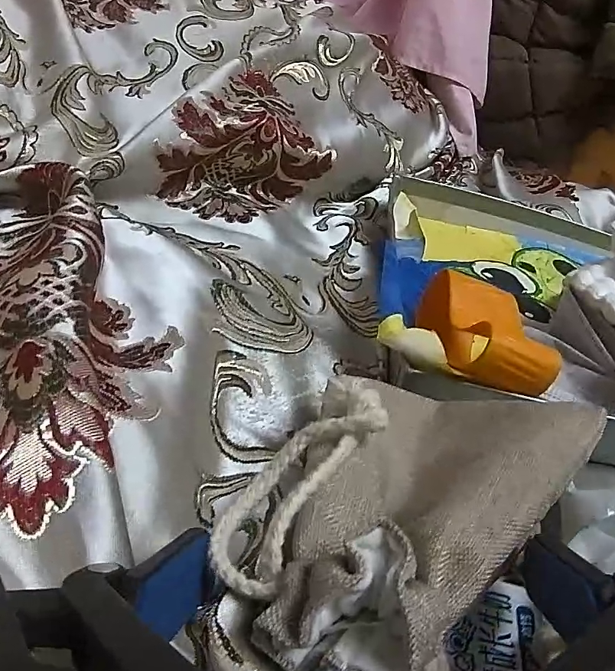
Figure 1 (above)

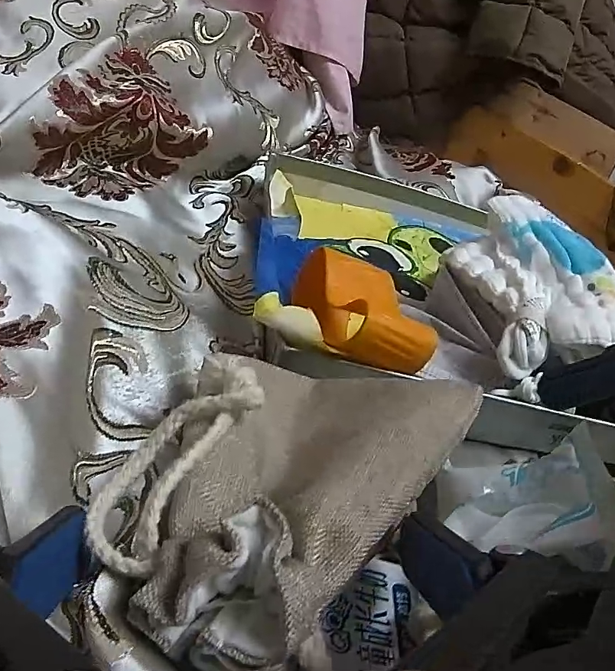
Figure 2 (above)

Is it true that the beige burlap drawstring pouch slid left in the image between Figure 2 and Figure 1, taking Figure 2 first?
No.
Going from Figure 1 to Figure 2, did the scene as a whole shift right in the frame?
No.
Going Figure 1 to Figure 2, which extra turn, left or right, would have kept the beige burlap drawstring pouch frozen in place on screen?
Left.
